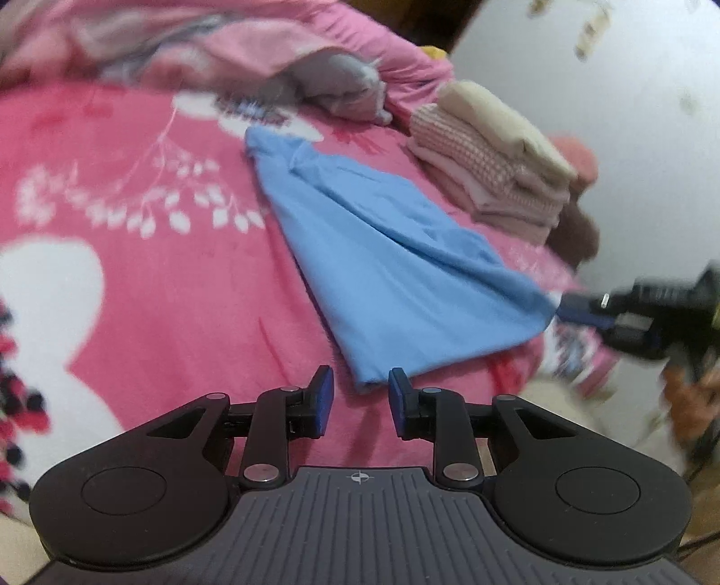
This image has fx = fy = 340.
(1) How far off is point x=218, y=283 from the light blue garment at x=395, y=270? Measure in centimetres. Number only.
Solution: 12.3
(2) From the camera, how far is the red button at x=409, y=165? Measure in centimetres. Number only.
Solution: red button not found
